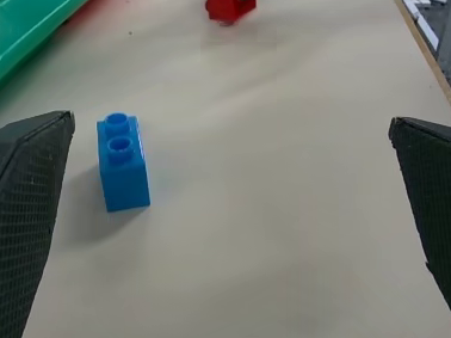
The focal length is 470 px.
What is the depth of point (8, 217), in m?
0.067
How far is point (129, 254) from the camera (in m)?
0.159
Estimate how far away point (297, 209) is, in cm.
17.1
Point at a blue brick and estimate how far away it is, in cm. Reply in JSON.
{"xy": [119, 141], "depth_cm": 17.5}
